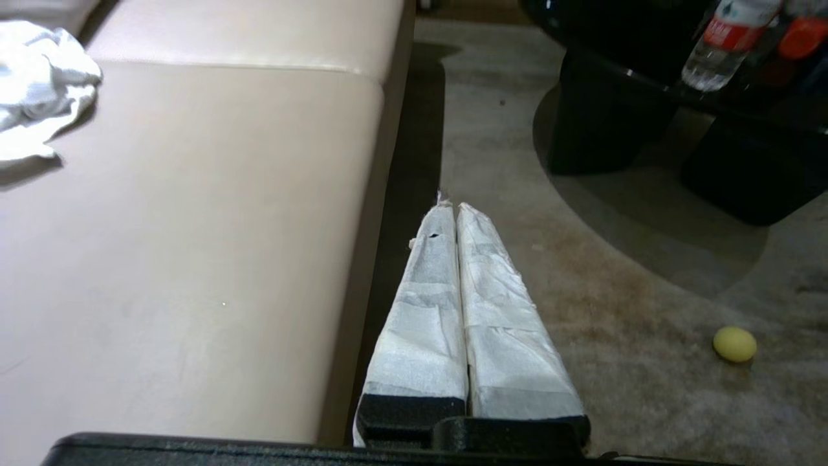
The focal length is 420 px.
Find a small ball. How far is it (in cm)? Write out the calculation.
Location: (734, 342)
Edges: (727, 360), (742, 330)
Apparent size = √((742 - 727)² + (360 - 330)²) = 34 px
Real size ≈ 6.5 cm
Distance = focal length · real size / apparent size = 420 · 6.5 / 34 = 80.3 cm
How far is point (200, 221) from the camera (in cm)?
42.2
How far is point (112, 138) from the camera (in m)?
0.498
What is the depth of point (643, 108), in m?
0.956
